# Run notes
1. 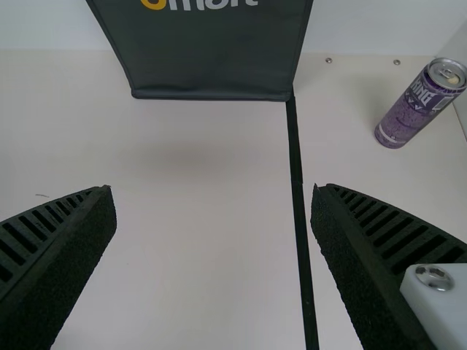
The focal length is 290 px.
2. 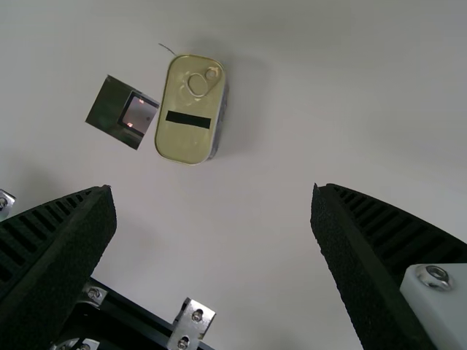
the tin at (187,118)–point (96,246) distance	0.191 m
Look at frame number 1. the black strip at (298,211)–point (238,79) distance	0.249 m
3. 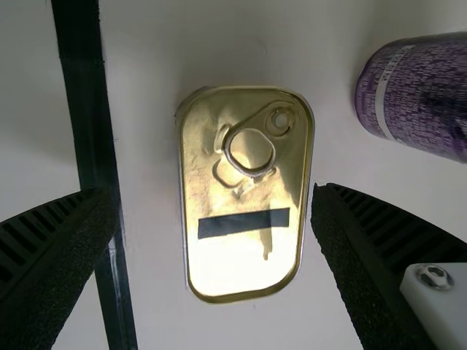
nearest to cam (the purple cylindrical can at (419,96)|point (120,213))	the purple cylindrical can at (419,96)
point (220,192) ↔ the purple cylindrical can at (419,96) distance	0.097 m
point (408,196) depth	0.206 m
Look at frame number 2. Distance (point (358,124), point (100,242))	0.278 m
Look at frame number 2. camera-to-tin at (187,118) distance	0.273 m
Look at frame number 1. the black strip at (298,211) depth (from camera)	0.451 m
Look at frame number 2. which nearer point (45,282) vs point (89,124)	point (45,282)
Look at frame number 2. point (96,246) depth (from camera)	0.099 m
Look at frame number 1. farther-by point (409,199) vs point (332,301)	0.065 m
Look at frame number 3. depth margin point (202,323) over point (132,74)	0.063 m
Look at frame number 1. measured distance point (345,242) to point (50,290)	0.080 m
